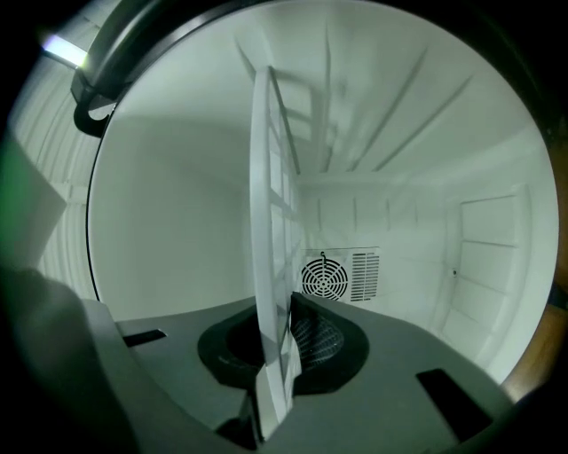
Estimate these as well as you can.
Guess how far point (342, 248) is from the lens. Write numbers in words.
Twenty centimetres
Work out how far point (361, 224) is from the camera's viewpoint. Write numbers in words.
Twenty centimetres
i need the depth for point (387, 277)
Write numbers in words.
Nineteen centimetres
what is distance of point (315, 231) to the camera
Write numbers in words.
Twenty-one centimetres
